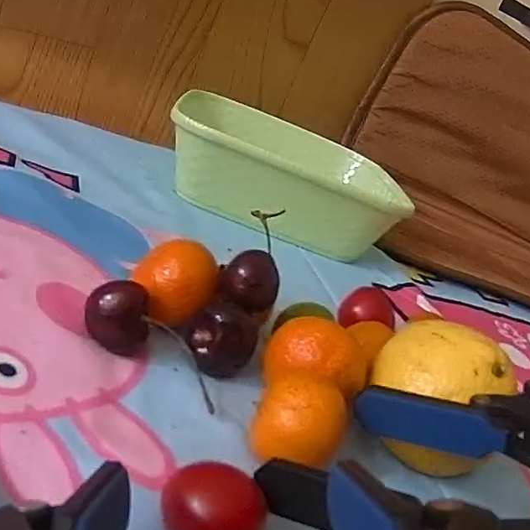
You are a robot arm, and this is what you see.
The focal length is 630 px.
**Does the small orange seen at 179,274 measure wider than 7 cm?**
no

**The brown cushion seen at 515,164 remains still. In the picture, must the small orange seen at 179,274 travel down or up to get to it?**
up

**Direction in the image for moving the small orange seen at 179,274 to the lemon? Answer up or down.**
down

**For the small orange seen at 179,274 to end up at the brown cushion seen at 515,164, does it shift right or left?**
right

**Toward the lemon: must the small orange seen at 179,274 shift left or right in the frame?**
right

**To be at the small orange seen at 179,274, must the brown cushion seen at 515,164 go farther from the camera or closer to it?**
closer

